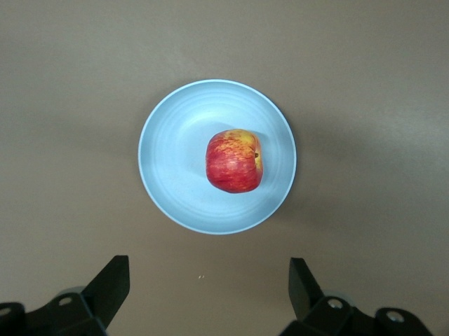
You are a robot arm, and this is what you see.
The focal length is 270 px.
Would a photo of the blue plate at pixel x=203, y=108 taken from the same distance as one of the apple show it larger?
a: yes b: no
a

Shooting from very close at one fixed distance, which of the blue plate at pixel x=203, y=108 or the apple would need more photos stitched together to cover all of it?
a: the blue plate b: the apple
a

